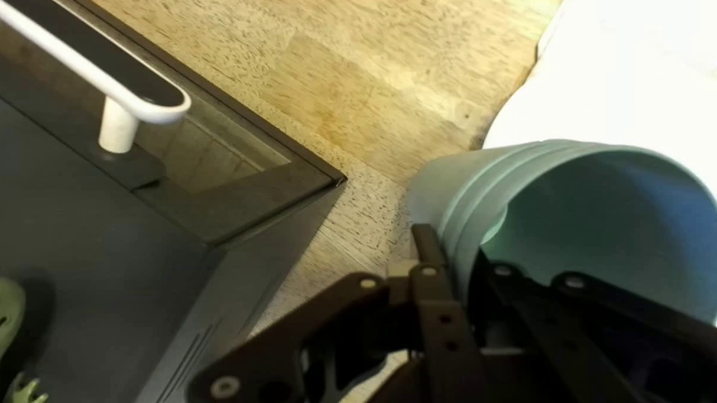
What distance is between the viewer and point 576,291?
0.116m

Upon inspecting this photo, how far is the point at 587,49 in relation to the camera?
0.317 meters

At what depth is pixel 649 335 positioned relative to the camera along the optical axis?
10.0 centimetres

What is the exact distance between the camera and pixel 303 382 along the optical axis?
88 millimetres

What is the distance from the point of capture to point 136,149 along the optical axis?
18.8 centimetres

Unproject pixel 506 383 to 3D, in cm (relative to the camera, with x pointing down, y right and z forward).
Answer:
(3.7, 3.0, 8.7)

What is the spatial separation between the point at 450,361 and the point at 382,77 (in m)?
0.297

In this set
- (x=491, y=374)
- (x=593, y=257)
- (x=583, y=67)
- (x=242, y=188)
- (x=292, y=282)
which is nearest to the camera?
(x=491, y=374)

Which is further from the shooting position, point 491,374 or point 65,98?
point 65,98

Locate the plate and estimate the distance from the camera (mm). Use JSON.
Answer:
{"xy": [573, 111], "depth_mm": 320}

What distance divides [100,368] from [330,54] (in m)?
0.273

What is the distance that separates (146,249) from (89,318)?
4.0 centimetres

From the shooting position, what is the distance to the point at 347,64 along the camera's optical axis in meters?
0.354

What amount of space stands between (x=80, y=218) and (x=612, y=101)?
33.7cm

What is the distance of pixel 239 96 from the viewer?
0.374 meters

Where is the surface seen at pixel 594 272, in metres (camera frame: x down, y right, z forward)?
(0.033, 0.109, 0.199)

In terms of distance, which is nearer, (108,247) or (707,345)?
(707,345)

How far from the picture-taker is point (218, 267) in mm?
172
